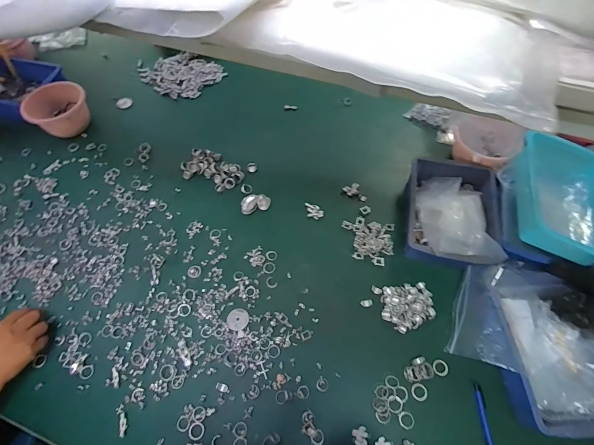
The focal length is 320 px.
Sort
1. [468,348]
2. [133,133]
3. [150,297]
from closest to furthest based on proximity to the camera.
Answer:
1. [468,348]
2. [150,297]
3. [133,133]

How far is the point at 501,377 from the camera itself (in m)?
0.560

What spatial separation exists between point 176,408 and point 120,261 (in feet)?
1.044

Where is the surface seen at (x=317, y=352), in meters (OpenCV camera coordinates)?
(0.037, 0.239, 0.589)

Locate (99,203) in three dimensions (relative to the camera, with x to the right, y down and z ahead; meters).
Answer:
(-0.462, -0.044, 0.750)

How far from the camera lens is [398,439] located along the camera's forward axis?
51.7 centimetres

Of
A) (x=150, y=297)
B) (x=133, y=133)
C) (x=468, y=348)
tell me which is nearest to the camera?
(x=468, y=348)

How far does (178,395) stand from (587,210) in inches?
33.46

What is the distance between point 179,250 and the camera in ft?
2.282

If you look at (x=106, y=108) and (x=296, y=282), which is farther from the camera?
(x=106, y=108)

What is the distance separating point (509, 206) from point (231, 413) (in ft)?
2.168

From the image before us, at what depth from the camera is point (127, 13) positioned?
291 mm

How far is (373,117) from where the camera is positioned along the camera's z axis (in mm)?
883

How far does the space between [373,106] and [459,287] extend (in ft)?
1.784

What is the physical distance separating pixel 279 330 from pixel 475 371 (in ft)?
1.173

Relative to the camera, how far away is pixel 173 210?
0.748 metres

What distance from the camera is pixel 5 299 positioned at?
636 mm

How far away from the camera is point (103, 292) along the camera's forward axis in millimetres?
647

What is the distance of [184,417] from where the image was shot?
21.13 inches

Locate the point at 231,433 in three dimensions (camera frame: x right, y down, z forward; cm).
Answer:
(-10.7, 34.7, 52.6)

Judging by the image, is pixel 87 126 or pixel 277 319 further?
pixel 87 126

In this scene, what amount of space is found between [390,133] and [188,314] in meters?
0.663

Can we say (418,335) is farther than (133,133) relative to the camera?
No
